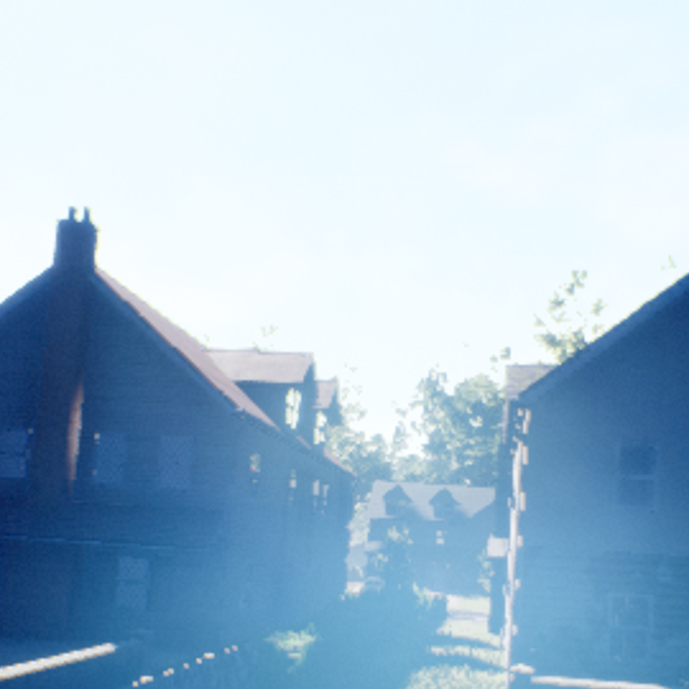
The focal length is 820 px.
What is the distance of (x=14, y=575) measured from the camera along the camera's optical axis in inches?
920

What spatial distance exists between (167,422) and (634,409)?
522 inches

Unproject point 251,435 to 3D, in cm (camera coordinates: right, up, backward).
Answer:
(-285, -301, -2572)

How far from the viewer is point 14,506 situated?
79.3 feet

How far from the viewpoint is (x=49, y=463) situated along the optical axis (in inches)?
947

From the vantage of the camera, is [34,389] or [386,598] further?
[386,598]

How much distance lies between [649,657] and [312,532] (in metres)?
19.1

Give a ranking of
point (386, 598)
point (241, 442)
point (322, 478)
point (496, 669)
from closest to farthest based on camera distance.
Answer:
point (496, 669) → point (241, 442) → point (386, 598) → point (322, 478)

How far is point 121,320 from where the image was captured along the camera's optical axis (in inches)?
1002

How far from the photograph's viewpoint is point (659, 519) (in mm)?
17935

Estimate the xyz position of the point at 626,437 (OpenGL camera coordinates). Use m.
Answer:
(6.63, -2.25, -18.56)

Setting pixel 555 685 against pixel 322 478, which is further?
pixel 322 478

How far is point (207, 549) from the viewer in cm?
2196

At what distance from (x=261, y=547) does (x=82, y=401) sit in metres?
7.26

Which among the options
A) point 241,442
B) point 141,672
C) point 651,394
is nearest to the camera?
point 141,672

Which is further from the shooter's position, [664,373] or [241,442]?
[241,442]

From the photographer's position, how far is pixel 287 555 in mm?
30199

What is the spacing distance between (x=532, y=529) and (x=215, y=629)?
32.3 feet

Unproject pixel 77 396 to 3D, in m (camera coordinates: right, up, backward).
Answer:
(-7.71, -1.76, -24.72)

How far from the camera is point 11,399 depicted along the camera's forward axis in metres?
25.4

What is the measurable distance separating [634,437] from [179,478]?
17482 millimetres

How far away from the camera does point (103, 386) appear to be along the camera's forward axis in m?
25.0

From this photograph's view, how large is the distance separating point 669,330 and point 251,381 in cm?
1620
